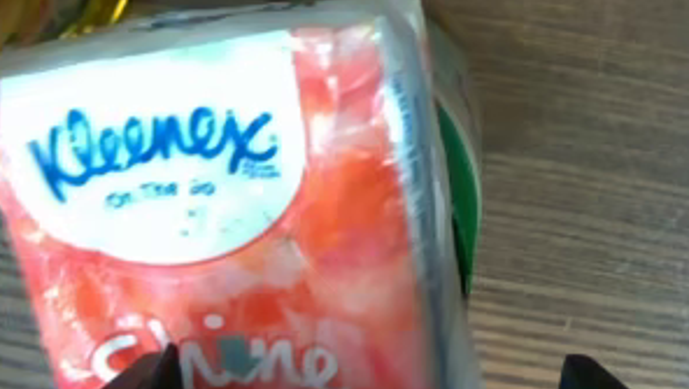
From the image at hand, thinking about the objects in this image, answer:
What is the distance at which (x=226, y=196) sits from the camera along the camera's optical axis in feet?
0.280

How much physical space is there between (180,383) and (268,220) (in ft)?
0.087

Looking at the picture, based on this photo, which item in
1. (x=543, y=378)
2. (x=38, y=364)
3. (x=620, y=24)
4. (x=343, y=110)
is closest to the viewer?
(x=343, y=110)

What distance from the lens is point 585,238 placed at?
0.197 meters

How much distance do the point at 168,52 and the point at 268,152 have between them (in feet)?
0.050

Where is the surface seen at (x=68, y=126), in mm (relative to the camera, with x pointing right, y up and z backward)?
(-31, 8, -85)

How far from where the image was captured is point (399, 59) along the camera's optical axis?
7.8 cm

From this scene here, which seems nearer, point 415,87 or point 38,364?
point 415,87

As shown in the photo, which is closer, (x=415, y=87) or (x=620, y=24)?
(x=415, y=87)

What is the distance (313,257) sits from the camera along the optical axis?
0.287 ft

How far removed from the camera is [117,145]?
0.279 ft

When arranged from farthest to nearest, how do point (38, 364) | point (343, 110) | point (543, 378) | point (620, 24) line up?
point (38, 364)
point (543, 378)
point (620, 24)
point (343, 110)

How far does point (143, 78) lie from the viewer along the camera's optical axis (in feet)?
0.268

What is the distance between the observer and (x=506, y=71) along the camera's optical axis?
0.602 feet

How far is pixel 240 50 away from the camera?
0.079m

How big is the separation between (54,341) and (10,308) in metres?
0.155

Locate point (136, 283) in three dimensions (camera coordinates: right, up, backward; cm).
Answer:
(-2.5, -1.0, -9.3)

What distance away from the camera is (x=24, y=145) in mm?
88

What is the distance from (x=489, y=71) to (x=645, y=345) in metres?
0.087

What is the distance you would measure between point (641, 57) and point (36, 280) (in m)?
0.143

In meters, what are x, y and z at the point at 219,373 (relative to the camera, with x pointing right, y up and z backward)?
(-0.015, -0.022, -0.097)

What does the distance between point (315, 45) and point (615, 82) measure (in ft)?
0.407

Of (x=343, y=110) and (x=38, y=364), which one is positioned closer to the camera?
(x=343, y=110)
